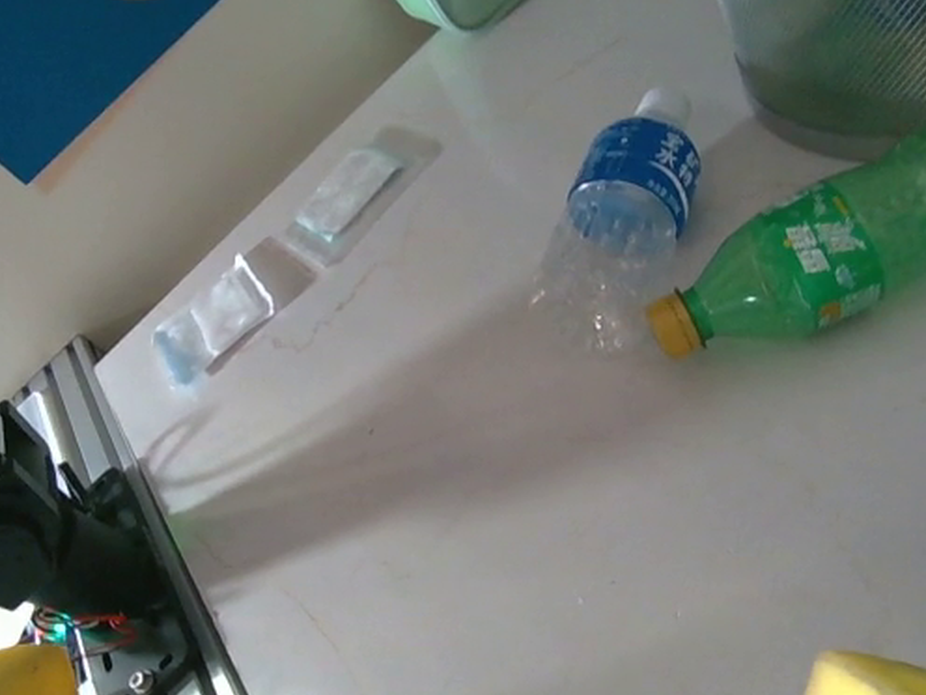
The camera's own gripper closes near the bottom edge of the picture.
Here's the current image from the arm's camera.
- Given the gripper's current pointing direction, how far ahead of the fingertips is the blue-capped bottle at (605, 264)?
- 323 mm.
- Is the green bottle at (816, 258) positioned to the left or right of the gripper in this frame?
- Right.
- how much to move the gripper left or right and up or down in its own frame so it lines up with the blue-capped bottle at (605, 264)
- Right 90 mm / down 29 mm.
